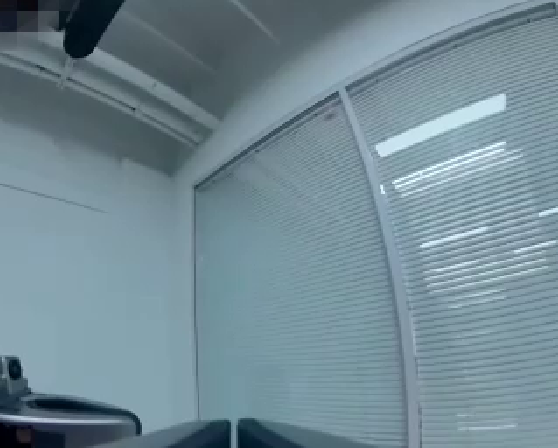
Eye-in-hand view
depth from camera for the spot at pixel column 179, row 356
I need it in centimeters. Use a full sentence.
Along the camera's viewing axis, the spot at pixel column 179, row 356 is 131.5 cm out.
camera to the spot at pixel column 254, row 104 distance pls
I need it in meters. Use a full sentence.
The spot at pixel column 254, row 104 is at a depth of 1.602 m.
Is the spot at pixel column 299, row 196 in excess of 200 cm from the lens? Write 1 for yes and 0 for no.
0
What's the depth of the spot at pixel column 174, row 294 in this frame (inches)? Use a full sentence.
The spot at pixel column 174, row 294 lies at roughly 59.4 in from the camera.
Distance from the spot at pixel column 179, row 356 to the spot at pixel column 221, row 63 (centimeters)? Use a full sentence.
The spot at pixel column 221, row 63 and the spot at pixel column 179, row 356 are 216.8 cm apart.
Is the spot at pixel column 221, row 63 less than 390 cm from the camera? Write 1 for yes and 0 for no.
1
